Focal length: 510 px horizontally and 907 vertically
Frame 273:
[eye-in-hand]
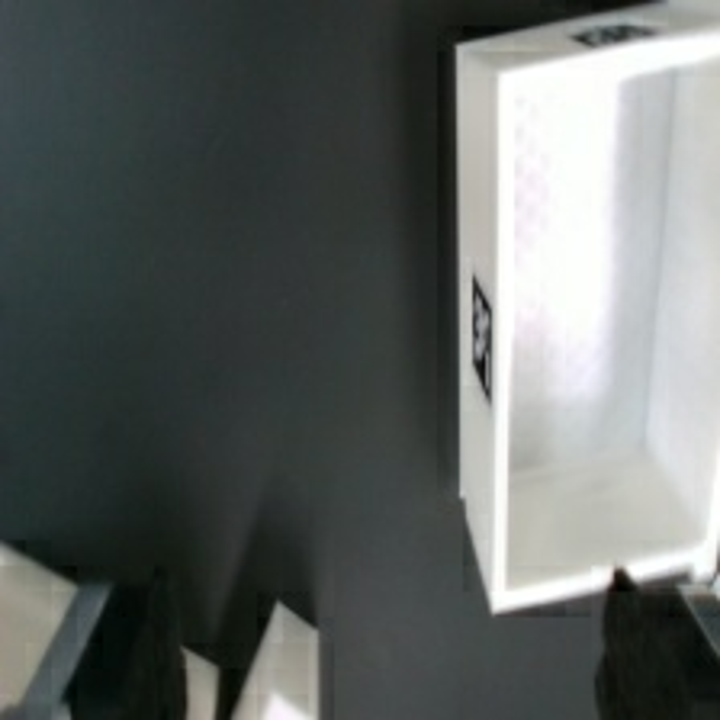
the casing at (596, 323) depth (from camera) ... 0.205m
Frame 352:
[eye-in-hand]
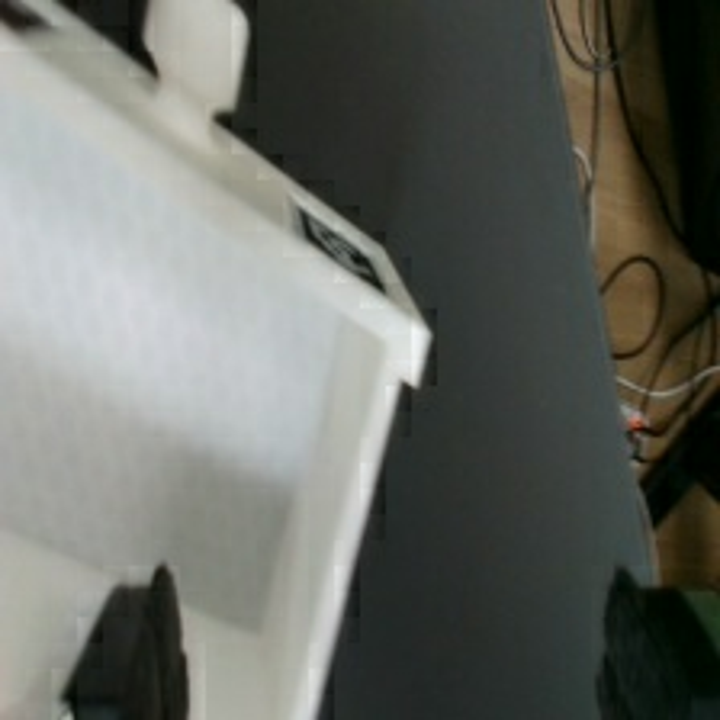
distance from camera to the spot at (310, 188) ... 0.145m
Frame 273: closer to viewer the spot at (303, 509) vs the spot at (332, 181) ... the spot at (332, 181)
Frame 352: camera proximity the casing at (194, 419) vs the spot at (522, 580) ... the casing at (194, 419)
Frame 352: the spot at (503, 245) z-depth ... 0.161m
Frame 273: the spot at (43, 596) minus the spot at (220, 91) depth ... 0.028m
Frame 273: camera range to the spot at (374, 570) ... 0.226m
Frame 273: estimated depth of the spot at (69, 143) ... 0.173m
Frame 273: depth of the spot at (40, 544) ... 0.206m
